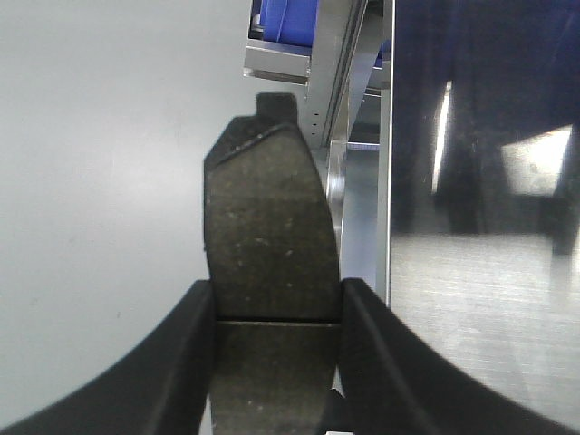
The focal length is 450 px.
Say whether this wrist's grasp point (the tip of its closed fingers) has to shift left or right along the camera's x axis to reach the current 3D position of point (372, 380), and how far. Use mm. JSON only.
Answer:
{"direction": "right", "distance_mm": 19}

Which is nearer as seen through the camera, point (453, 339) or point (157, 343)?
point (157, 343)

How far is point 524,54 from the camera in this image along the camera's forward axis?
0.367m

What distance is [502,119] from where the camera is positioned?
1.145 ft

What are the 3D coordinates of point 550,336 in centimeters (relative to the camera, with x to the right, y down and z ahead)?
(18.2, 9.3, 30.4)

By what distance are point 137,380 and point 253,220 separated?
52 millimetres

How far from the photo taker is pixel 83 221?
3.696 ft

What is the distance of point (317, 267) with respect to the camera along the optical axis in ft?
0.386

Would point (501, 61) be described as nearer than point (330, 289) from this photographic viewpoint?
No

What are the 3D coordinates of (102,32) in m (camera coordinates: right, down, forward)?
(-0.498, -0.472, 1.277)

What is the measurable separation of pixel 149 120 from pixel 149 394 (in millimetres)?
1201

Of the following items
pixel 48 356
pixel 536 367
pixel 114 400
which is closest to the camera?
pixel 114 400

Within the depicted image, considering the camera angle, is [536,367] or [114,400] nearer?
[114,400]

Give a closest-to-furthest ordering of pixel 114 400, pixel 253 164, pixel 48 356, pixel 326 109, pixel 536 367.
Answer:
pixel 114 400, pixel 253 164, pixel 536 367, pixel 326 109, pixel 48 356

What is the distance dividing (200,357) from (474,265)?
26.9 centimetres

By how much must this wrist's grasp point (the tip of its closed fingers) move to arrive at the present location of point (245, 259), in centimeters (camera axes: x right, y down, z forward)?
(-0.9, -1.4, -0.4)

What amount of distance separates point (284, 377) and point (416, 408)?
0.061m

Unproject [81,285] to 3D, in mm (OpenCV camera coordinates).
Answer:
(-477, 208, 1087)

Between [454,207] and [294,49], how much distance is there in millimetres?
627

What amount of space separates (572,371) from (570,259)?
75mm

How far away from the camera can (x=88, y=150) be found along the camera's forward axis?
3.865ft

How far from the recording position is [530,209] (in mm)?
328

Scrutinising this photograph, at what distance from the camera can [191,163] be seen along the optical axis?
116.6cm

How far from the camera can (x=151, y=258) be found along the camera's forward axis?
43.52 inches

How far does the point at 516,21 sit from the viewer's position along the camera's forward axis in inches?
14.82

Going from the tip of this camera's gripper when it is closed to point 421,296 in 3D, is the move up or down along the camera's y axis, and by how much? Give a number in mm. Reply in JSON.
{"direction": "down", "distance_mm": 37}

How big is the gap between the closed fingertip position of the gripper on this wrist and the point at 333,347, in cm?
1.8
